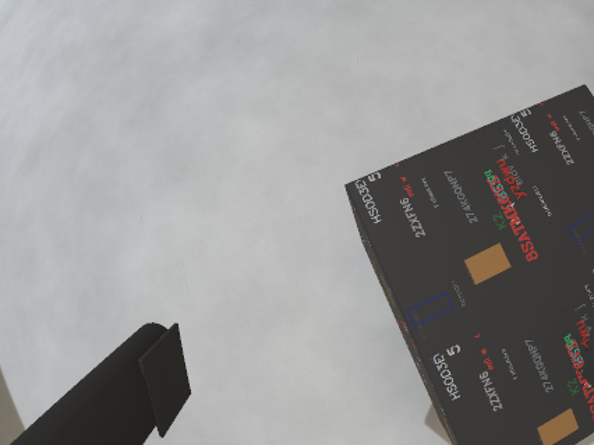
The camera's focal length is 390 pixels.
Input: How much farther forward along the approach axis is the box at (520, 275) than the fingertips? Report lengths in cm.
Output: About 1.8 centimeters along the axis.
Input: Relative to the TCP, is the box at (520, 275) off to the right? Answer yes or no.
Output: Yes
